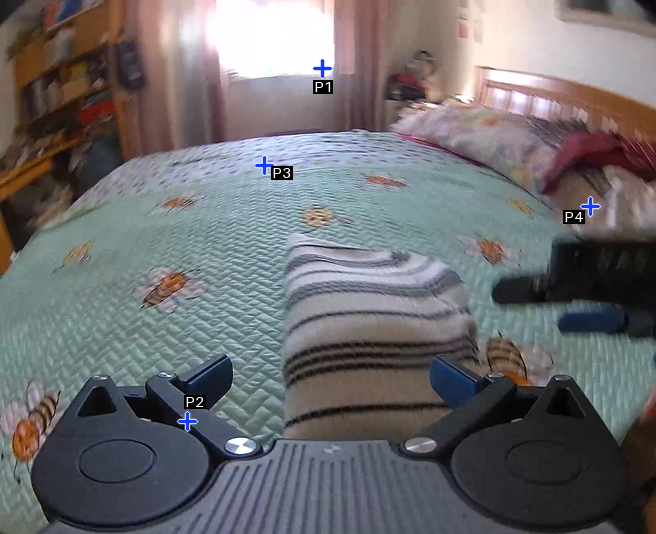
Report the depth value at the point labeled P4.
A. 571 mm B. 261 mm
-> A.
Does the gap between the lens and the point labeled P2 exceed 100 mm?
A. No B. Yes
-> A.
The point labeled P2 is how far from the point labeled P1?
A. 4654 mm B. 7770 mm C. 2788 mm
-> C.
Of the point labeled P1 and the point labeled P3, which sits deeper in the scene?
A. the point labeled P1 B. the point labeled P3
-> A.
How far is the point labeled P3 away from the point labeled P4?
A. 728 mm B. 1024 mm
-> B.
